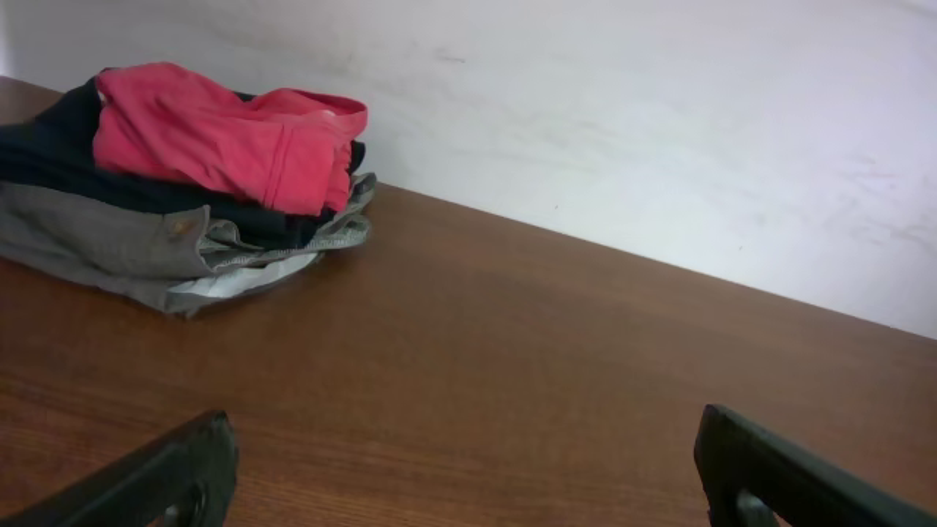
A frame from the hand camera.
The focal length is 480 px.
Does the black garment seen at 47,152 appear on the left or right relative to the tool tip?
Left.
How far is it, along the gripper's heading, from the fingertips to the black garment seen at 47,152? No need to be exact.
27 cm.
